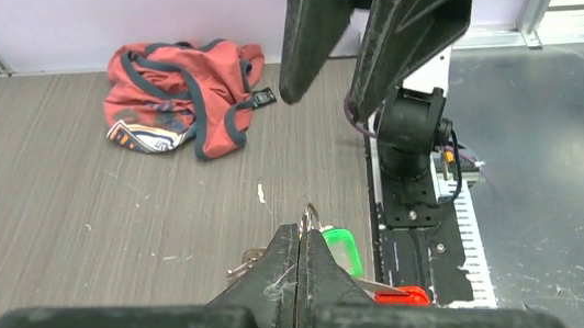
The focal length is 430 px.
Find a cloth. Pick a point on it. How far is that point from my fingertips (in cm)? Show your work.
Where the fingertips would meet: at (295, 236), depth ≈ 14.9 cm
Cloth: at (176, 92), depth ≈ 68.4 cm
Forward = object depth - fingertip depth = 68.4 - 14.9 = 53.5 cm
Right of the fingertips ≈ -19.8 cm
Down from the fingertips ≈ -16.7 cm
Straight-line distance = √(forward² + right² + down²) = √(53.5² + (-19.8)² + (-16.7)²) = 59.4 cm
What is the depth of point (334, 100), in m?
0.70
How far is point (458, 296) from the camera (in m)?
0.50
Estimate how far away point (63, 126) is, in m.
0.72
